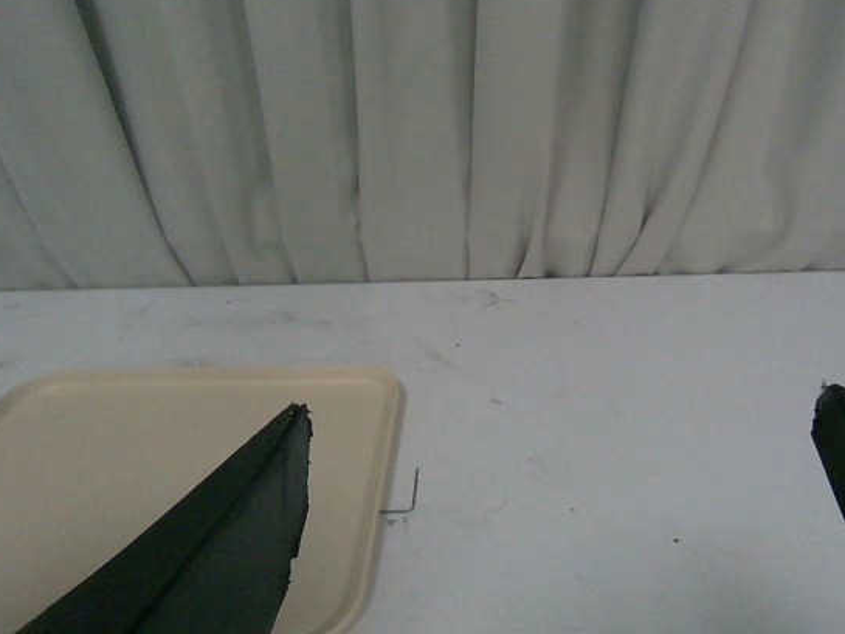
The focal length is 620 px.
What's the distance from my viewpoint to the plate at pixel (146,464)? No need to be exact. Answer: Around 419 millimeters.
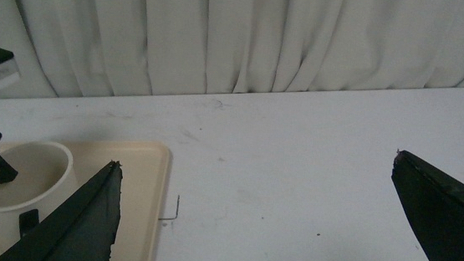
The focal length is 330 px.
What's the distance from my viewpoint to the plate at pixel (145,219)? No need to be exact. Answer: Around 385 millimeters.
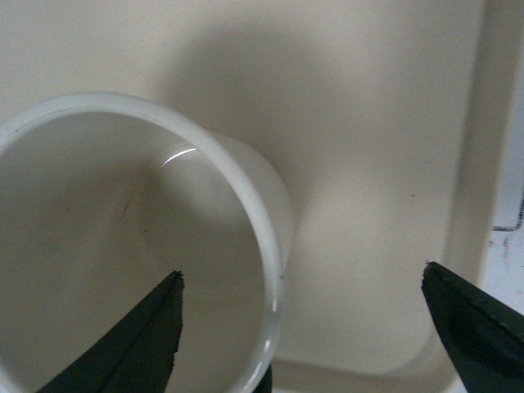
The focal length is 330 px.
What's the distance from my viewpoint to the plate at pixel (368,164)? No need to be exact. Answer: Around 154 millimeters.
